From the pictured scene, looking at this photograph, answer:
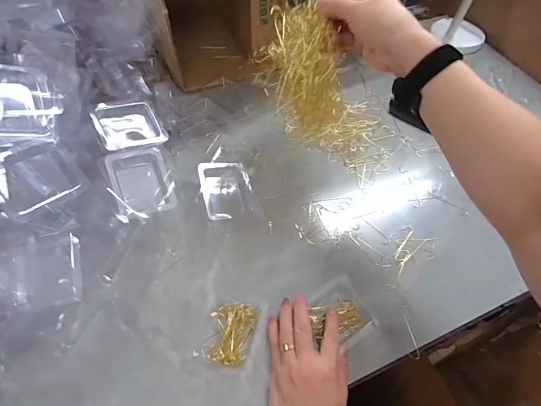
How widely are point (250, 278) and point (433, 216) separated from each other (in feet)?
0.96

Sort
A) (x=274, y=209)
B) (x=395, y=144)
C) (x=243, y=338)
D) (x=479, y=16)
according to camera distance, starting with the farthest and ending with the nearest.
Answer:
(x=479, y=16)
(x=395, y=144)
(x=274, y=209)
(x=243, y=338)

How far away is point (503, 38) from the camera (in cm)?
80.9

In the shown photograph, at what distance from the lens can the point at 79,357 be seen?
1.339 ft

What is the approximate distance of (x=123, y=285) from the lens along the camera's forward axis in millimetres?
458

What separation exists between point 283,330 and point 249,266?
0.345 ft

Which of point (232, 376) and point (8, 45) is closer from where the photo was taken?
point (232, 376)

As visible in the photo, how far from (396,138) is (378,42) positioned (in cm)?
29.0

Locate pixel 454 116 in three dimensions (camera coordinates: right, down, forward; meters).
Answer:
(0.171, -0.080, 0.333)

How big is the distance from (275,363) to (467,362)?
0.56 metres

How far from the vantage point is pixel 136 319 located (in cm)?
43.7

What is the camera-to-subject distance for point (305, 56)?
417 millimetres

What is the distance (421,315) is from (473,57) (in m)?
0.65

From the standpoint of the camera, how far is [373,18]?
13.95 inches

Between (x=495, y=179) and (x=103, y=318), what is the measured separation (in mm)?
453

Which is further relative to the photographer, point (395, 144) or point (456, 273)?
point (395, 144)

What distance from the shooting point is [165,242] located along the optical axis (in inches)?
19.68

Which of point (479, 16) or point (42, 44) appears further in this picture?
point (479, 16)

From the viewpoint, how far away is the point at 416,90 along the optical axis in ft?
1.18

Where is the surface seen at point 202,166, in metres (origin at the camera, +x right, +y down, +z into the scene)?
(-0.100, -0.053, 0.515)

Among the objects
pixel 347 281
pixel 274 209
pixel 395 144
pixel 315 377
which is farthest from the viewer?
pixel 395 144

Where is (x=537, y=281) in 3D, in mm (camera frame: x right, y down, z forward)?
(221, 65, 299)

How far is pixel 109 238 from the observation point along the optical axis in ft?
1.59
